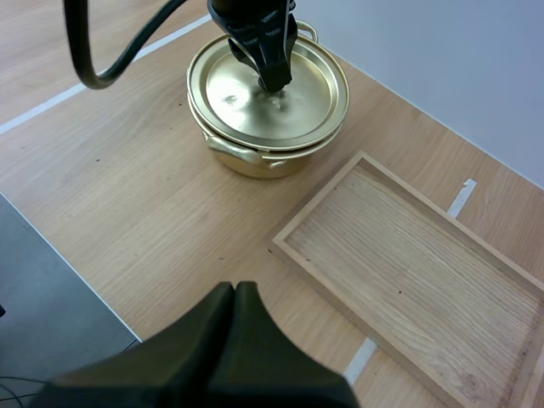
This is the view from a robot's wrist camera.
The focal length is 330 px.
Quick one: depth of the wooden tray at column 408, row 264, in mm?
Approximately 342 millimeters
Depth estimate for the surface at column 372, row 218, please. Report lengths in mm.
Approximately 363 millimeters
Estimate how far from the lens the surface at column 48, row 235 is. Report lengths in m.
Approximately 0.318 meters
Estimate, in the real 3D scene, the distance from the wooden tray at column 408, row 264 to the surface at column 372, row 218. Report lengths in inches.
Approximately 2.4 inches
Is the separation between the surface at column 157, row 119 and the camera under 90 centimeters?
Yes
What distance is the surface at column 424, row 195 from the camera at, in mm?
Approximately 396 millimeters
